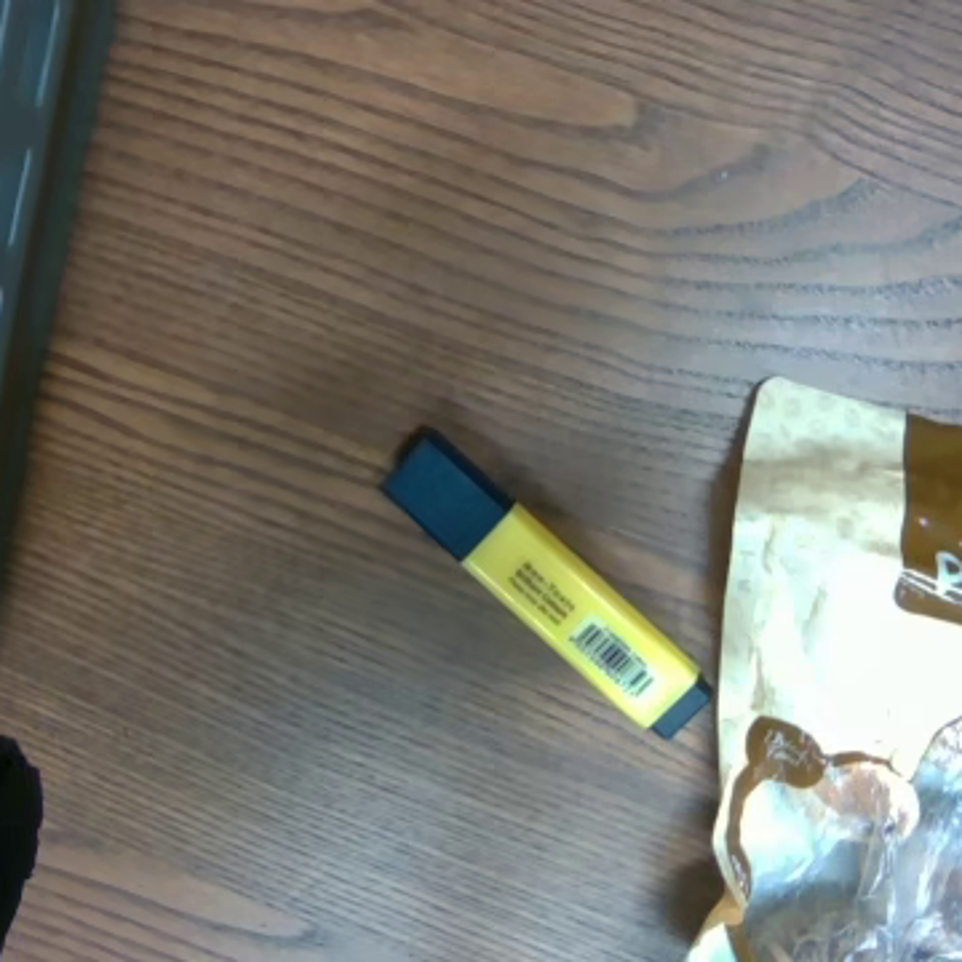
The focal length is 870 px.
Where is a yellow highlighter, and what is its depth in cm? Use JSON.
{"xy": [455, 503], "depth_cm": 25.1}
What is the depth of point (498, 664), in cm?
27.4
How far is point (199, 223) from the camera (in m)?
0.26
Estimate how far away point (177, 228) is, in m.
0.26
